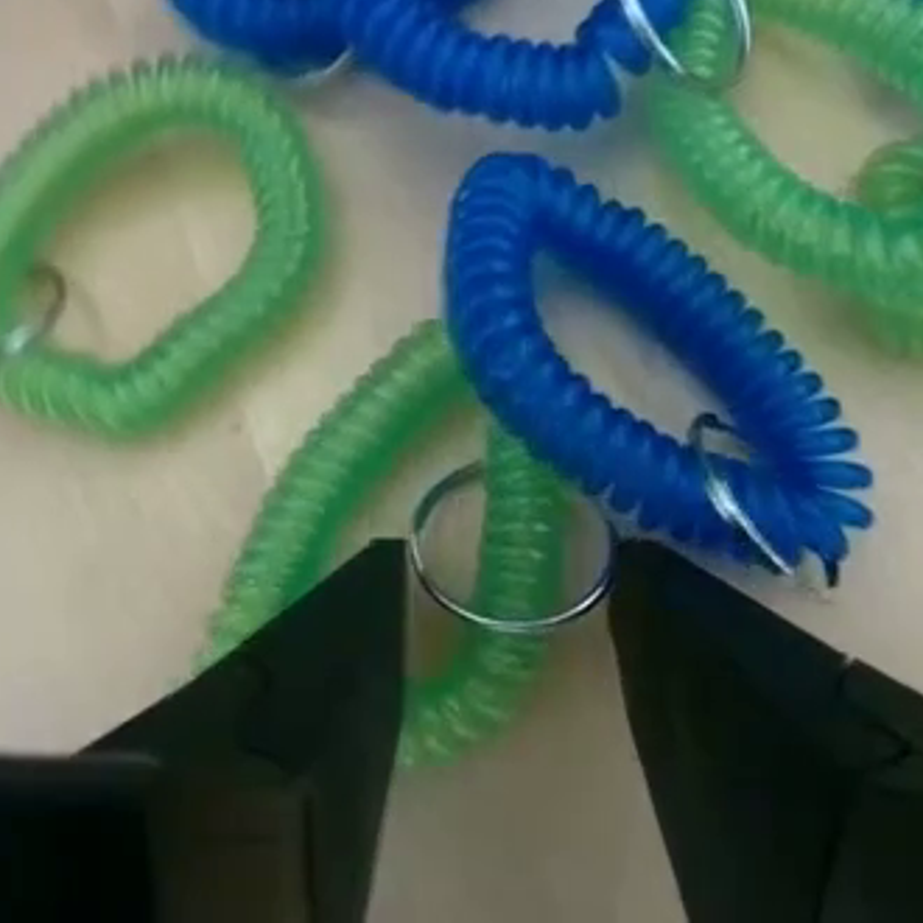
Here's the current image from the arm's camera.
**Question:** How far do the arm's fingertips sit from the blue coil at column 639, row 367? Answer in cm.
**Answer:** 3cm

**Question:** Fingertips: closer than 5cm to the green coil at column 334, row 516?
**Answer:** Yep

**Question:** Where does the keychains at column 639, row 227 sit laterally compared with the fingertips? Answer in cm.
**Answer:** 1cm right

